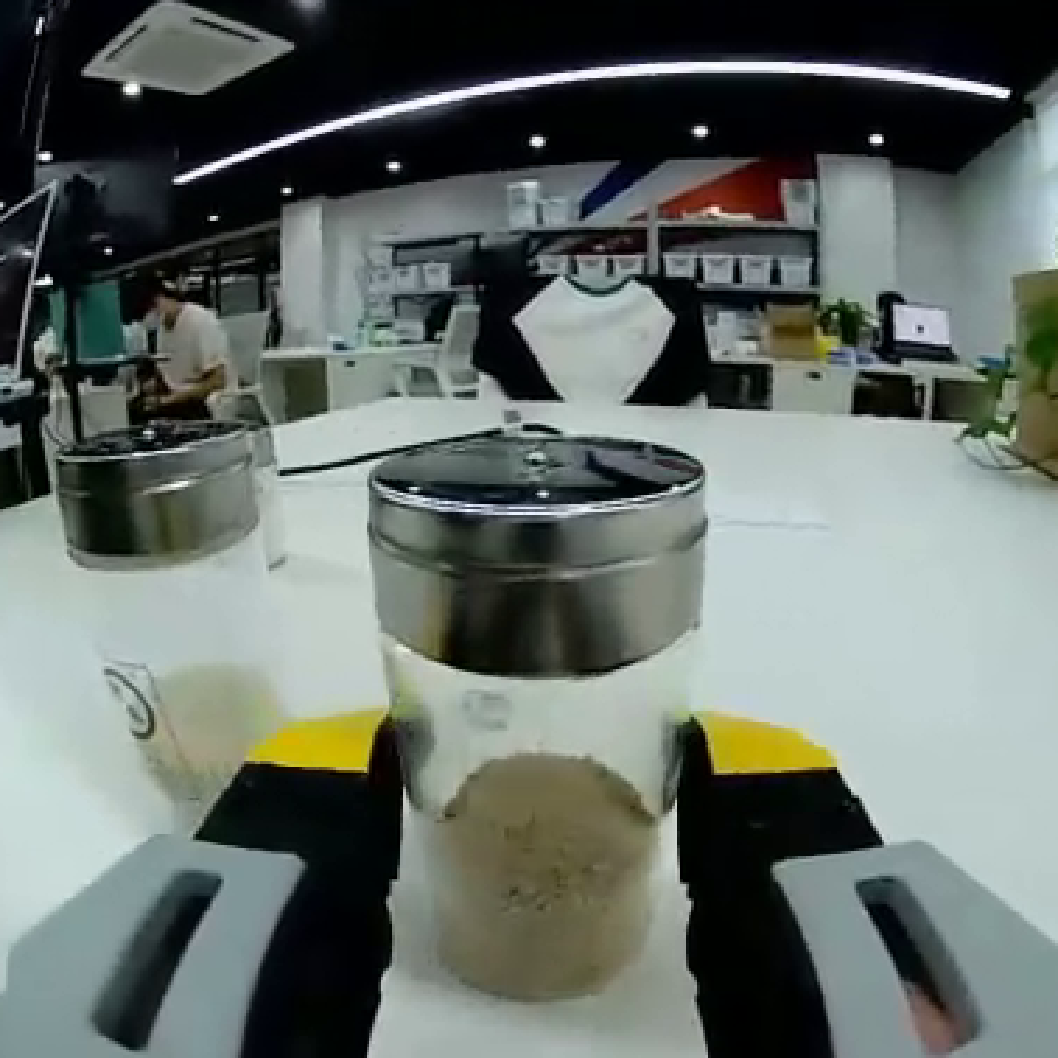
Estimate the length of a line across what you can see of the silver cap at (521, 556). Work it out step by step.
Actual span ≈ 4.6 cm
Opposite edges: (373, 556), (701, 556)
Apparent span = 701 - 373 = 328 px
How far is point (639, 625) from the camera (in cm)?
7.5
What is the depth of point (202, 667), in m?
0.115
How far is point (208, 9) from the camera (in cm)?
183.5
